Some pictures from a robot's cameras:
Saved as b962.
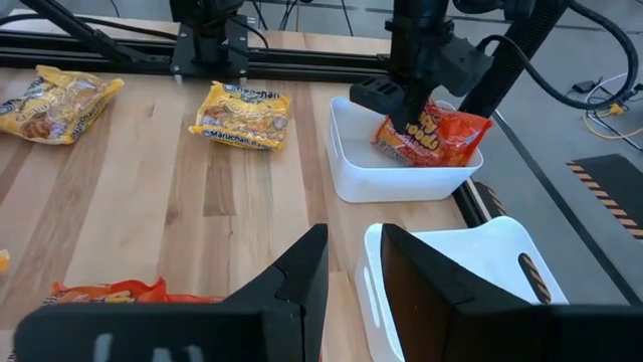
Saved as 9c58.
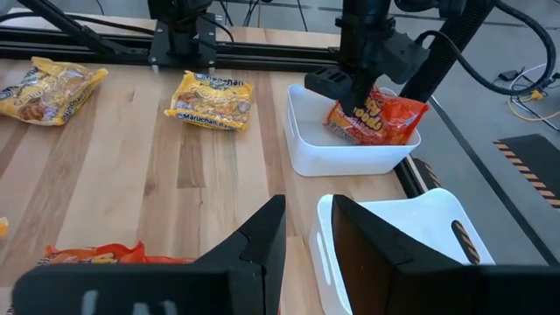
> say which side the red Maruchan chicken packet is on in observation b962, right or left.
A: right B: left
A: right
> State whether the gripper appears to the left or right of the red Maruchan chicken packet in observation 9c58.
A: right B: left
B: left
